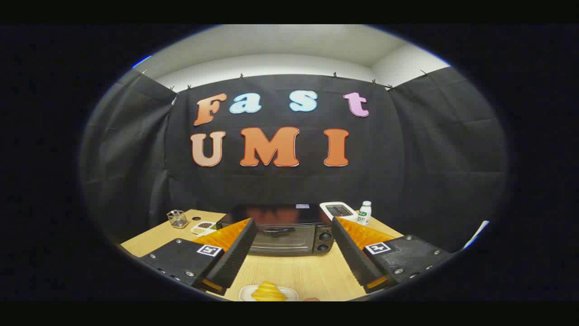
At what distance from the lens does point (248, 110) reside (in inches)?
33.33

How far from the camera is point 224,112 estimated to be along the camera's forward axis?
84.8 centimetres

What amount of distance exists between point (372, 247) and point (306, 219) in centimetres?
41.6

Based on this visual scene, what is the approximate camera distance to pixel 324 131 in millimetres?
851

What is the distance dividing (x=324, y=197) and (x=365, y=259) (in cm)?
82.6

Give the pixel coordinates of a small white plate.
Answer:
(246,293)

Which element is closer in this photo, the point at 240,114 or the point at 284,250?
the point at 284,250

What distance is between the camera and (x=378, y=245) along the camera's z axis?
69 mm

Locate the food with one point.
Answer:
(268, 292)

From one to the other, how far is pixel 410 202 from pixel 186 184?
1.639 m

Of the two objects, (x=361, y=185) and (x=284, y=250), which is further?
(x=361, y=185)

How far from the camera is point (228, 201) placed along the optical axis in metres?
0.864

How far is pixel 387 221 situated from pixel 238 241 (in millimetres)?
1105

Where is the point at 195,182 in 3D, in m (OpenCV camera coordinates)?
(-0.702, 0.135, 0.864)

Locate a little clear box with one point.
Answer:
(177,218)

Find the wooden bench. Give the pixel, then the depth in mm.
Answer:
(298, 271), 342 mm

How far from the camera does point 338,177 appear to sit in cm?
85.7

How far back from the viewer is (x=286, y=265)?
0.380 metres

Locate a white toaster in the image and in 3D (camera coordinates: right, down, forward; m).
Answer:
[338,210], at (0.197, 0.227, 0.592)

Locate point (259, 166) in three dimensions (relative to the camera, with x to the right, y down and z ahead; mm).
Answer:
(-203, 7, 859)

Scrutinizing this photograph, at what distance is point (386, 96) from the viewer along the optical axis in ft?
2.732

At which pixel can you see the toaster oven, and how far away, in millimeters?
[282, 231], 394 millimeters
